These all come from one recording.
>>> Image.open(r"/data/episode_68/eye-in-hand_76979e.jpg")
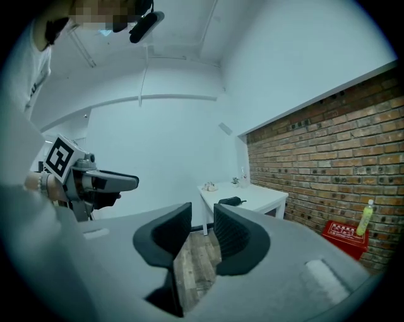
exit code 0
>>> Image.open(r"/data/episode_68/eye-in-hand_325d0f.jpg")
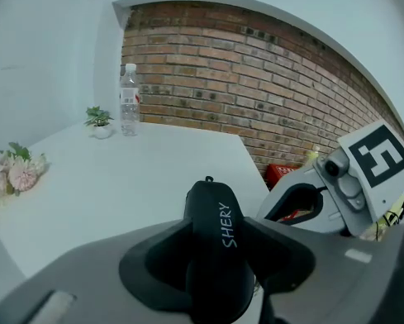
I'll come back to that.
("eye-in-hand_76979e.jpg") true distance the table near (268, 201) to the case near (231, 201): 0.272 m
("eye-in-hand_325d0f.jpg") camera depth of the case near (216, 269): 0.076 m
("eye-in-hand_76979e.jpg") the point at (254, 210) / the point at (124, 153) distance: 1.582 m
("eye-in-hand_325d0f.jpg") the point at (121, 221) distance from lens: 0.146 m
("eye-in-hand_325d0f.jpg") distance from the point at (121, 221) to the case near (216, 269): 0.137 m
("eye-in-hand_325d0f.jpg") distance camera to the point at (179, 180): 0.237 m
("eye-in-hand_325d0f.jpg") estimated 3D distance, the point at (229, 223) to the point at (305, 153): 1.015 m
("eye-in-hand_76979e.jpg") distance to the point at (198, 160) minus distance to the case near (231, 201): 0.765 m
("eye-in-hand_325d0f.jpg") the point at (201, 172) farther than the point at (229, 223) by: 0.156 m
